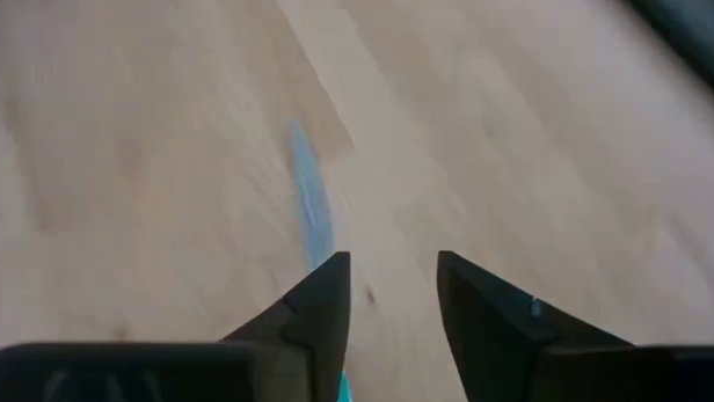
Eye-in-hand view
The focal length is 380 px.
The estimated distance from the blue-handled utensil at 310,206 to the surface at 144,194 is 10 cm.
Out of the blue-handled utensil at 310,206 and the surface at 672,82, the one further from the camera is the surface at 672,82.
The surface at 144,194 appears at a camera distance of 22 cm.
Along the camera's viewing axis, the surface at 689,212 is 26 cm out.
